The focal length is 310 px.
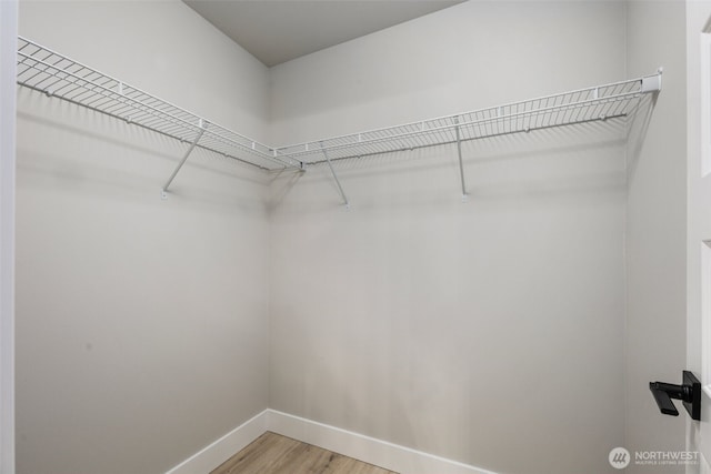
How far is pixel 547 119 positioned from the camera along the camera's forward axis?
4.72ft

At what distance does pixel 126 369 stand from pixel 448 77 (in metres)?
2.09

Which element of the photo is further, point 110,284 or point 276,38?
point 276,38

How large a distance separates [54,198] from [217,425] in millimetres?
1395

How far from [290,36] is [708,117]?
6.39 feet

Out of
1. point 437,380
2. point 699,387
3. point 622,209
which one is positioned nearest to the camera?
point 699,387

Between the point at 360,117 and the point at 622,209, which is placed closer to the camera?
the point at 622,209

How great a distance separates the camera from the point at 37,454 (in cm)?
111

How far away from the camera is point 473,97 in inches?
62.8

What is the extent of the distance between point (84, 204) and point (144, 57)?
0.75 metres

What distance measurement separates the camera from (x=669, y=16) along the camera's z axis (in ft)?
2.91

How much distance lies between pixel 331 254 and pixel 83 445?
4.49 ft

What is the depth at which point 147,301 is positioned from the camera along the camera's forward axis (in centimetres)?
146

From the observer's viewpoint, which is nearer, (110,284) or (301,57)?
(110,284)

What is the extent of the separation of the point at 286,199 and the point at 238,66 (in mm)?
876

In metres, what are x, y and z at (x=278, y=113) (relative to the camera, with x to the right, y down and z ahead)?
(-0.54, -0.86, 2.16)

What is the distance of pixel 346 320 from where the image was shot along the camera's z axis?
6.22ft

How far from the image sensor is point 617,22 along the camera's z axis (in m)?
1.32

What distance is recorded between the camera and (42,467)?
1.12m

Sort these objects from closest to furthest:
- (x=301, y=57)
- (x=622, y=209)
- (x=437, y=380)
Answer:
(x=622, y=209), (x=437, y=380), (x=301, y=57)

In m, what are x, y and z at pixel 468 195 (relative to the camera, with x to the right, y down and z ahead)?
(0.58, -0.21, 1.60)

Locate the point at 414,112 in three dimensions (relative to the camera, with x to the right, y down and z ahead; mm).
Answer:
(330, -691, 1731)

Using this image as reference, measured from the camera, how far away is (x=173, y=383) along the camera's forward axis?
155 cm
